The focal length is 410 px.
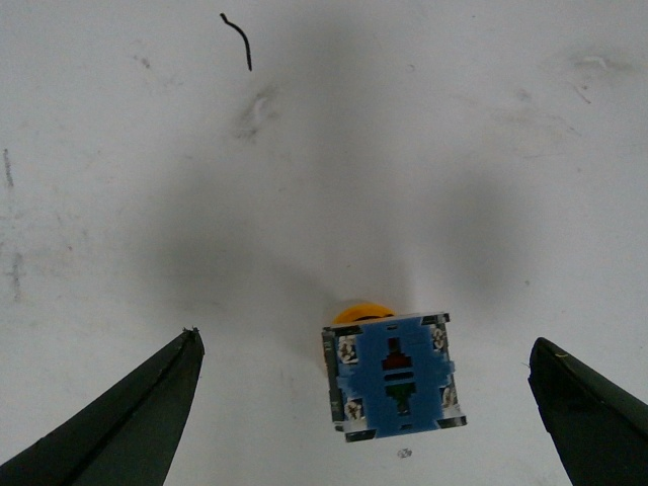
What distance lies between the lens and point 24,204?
18.8cm

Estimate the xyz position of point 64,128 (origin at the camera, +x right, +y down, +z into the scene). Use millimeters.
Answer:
(-126, -59, 194)

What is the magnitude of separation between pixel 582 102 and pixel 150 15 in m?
0.223

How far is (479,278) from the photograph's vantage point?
18.6 centimetres

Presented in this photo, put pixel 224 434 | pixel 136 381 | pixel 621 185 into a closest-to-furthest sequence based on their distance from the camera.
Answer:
pixel 136 381
pixel 224 434
pixel 621 185

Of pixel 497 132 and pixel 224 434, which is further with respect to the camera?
pixel 497 132

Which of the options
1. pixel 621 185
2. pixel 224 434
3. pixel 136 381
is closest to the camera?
pixel 136 381

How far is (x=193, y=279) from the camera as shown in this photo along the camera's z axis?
18.4 cm

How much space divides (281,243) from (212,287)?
3.7 centimetres

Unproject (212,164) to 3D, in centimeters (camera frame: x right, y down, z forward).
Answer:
(-5.4, -4.0, 19.2)

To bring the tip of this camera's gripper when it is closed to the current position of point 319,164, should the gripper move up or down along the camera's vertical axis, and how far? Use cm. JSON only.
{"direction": "up", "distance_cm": 6.2}

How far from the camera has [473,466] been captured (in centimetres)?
17.4

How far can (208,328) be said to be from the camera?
0.593 ft

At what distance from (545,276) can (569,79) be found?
10.3 cm

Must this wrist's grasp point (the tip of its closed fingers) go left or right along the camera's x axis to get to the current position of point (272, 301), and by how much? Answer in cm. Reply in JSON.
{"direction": "left", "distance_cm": 3.2}

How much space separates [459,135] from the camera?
0.197m

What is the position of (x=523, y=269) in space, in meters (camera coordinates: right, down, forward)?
(0.093, 0.010, 0.187)

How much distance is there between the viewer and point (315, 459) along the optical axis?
0.173 meters

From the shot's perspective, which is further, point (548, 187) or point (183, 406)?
point (548, 187)

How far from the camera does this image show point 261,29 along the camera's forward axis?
0.203m

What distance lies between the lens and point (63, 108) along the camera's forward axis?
0.641 ft

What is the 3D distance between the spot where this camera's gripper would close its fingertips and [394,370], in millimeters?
16

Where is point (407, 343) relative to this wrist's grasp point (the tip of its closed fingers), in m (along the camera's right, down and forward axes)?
(0.013, 0.004, 0.006)

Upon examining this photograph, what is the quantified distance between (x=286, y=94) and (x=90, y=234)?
0.374 feet

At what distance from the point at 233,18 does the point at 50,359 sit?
0.606 feet

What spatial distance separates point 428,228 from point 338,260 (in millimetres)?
45
